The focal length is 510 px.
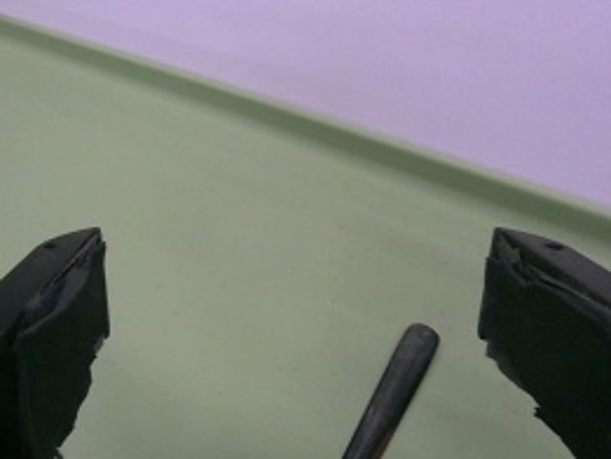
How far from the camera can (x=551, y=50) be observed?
7.41 inches

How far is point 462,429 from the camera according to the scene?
145 mm

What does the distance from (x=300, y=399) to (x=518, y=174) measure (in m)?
0.100

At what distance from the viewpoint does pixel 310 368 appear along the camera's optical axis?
0.159 meters

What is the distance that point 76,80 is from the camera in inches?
8.82

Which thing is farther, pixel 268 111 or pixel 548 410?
pixel 268 111

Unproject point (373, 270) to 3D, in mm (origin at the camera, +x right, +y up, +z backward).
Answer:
(21, -13, -166)

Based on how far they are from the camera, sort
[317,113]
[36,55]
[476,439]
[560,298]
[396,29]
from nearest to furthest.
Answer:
[560,298]
[476,439]
[317,113]
[396,29]
[36,55]

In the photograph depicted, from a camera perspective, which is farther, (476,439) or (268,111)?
(268,111)

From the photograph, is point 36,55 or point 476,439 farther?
point 36,55

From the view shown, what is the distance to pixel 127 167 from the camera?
0.657 feet

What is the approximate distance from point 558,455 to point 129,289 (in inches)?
5.53

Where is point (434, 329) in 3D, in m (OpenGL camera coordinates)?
(0.038, -0.030, -0.156)

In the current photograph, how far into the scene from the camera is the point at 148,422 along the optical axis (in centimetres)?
16.1

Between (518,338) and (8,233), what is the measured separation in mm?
194

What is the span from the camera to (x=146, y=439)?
159 mm

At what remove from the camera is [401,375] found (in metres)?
0.152

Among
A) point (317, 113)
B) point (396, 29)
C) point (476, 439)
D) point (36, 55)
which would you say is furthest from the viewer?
point (36, 55)

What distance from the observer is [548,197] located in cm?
15.5

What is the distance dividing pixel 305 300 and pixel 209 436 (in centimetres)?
5.2

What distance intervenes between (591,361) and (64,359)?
0.247ft

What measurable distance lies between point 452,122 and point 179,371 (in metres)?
0.127

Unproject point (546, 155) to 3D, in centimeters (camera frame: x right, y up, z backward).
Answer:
(7.7, 2.4, -17.4)
